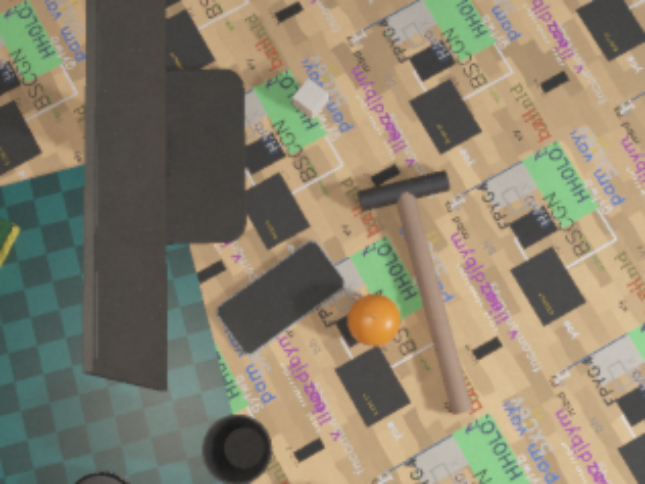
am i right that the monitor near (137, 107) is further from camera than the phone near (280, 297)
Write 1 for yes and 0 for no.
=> 0
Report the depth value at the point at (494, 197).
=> 1.26m.
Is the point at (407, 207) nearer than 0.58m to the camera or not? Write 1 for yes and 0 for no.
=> 0
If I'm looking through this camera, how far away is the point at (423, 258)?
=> 1.22m.
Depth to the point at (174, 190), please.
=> 1.25m.
